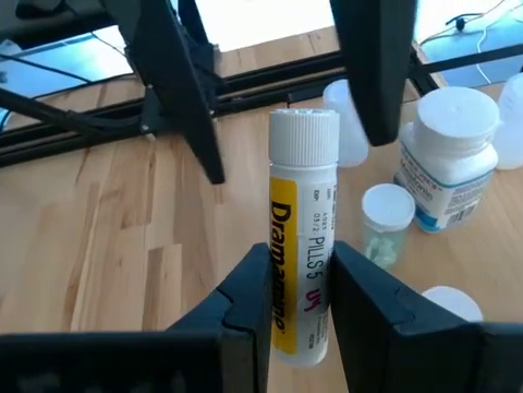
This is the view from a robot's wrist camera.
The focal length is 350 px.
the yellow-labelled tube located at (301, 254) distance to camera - 93 mm
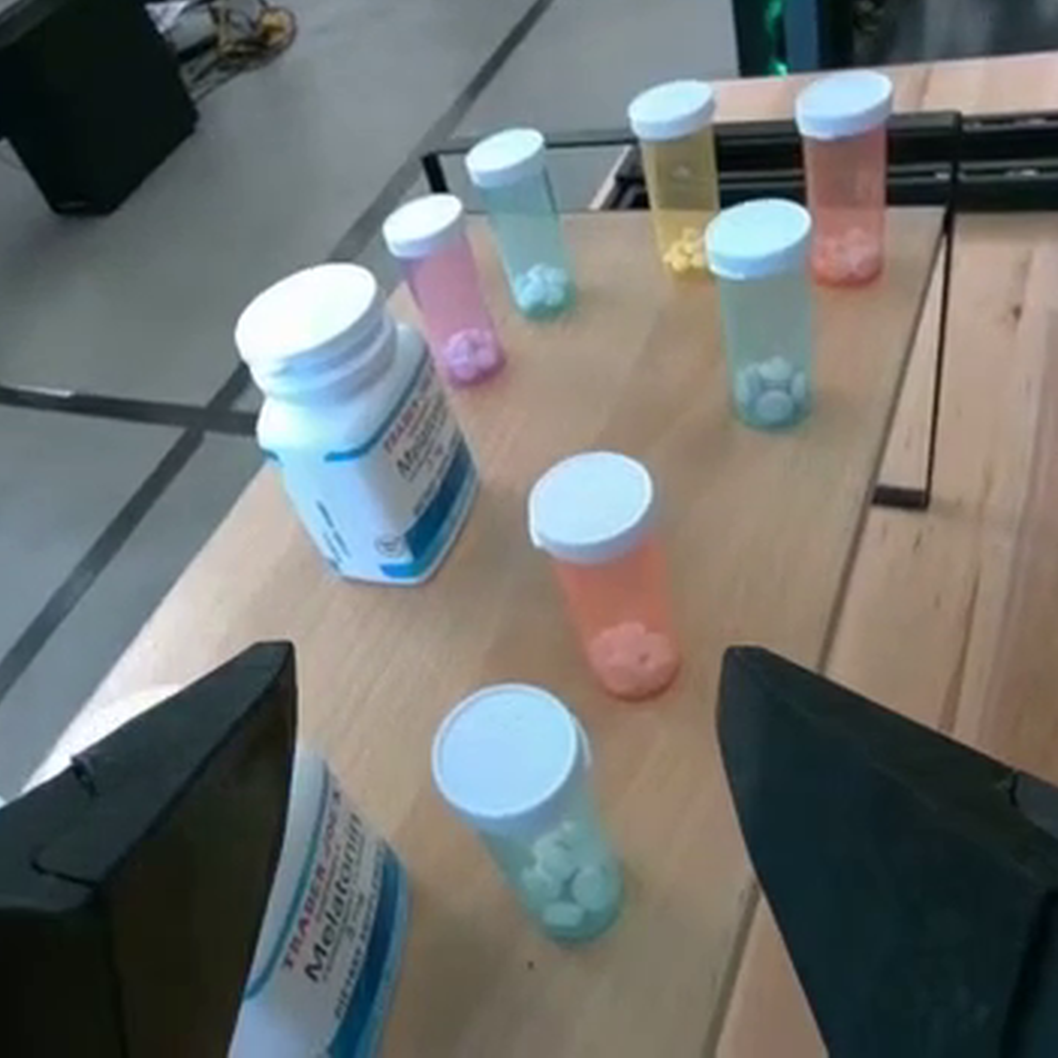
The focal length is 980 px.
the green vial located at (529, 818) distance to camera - 165 mm
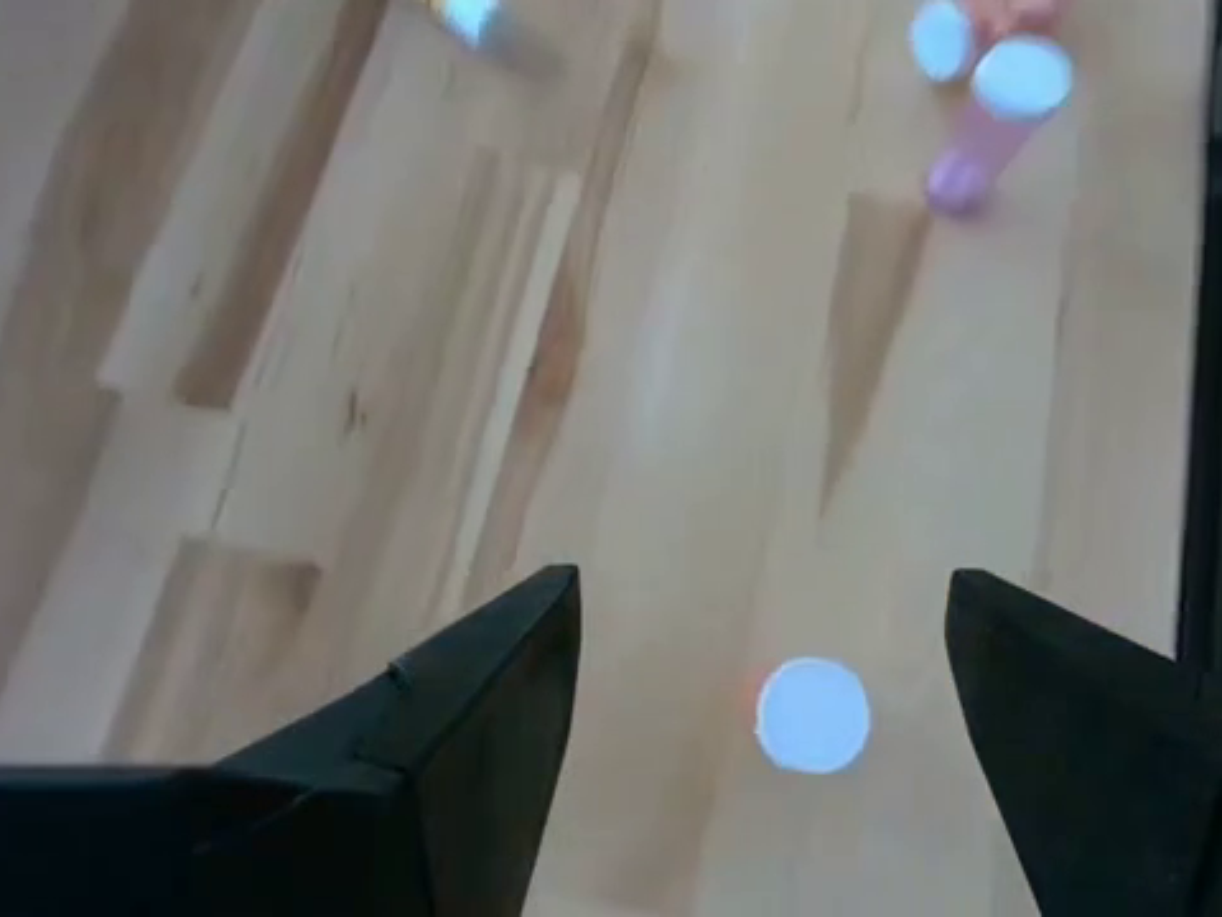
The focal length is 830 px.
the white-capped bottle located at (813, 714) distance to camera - 190 mm
